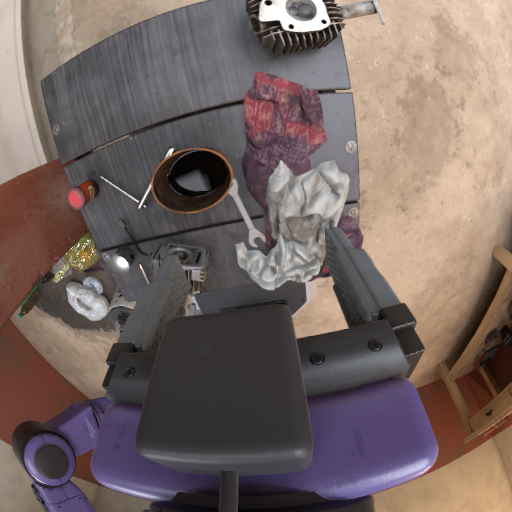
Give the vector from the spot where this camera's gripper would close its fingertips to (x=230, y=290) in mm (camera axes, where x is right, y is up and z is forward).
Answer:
(-86, -117, 676)

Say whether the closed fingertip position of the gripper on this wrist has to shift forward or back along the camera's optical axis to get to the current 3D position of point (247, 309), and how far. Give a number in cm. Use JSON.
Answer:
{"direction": "back", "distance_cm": 10.2}

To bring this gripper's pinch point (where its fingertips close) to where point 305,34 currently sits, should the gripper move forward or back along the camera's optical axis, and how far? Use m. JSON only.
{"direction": "forward", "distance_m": 0.085}

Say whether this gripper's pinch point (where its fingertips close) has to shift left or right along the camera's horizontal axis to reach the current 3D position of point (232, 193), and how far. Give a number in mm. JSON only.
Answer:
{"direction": "left", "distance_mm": 42}

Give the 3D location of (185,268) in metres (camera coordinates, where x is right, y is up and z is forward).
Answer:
(-0.130, -0.023, 0.438)

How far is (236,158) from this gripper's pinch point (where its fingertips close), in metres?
0.312

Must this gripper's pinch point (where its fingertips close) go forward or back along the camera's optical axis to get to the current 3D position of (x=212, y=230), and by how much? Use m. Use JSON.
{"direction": "forward", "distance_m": 0.331}

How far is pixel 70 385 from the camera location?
6.092ft

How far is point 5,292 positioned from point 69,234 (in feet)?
1.029

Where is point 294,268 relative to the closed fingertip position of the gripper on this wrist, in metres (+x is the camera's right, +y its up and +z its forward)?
(0.085, -0.025, 0.364)

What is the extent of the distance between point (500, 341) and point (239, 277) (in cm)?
250.2

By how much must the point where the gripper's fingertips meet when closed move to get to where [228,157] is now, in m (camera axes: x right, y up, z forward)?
(-0.047, 0.178, 0.253)

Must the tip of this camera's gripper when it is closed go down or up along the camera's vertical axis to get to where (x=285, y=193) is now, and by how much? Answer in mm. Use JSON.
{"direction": "up", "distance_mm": 117}

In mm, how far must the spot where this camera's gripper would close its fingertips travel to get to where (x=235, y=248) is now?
358

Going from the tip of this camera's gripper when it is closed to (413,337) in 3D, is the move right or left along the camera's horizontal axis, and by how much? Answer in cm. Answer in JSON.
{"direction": "right", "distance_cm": 5.7}

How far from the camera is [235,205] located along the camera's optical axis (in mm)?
462

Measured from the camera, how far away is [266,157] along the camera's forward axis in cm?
40.5

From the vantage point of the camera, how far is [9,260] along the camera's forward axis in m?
0.386

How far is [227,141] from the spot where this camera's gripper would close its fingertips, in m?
0.316

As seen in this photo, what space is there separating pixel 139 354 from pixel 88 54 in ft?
1.765
